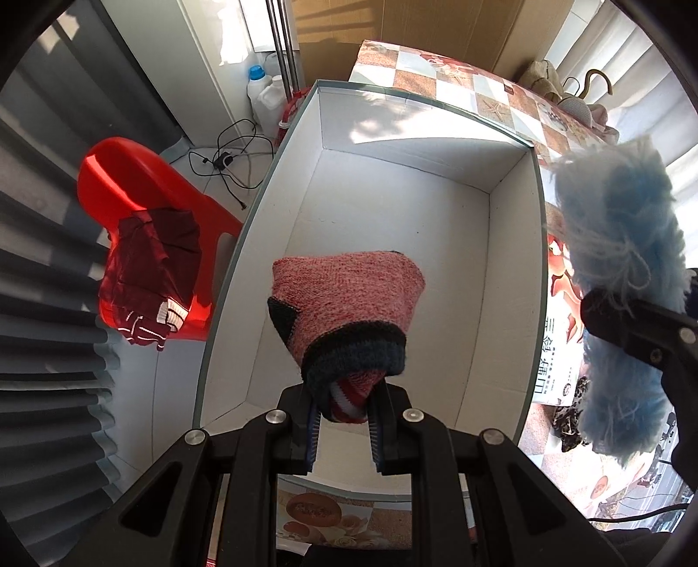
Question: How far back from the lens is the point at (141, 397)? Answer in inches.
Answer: 29.6

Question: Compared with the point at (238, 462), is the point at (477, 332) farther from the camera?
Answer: Yes.

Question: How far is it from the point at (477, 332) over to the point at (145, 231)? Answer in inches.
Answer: 27.4

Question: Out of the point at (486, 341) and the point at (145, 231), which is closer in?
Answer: point at (486, 341)

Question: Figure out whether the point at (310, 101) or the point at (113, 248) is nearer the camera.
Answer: point at (310, 101)

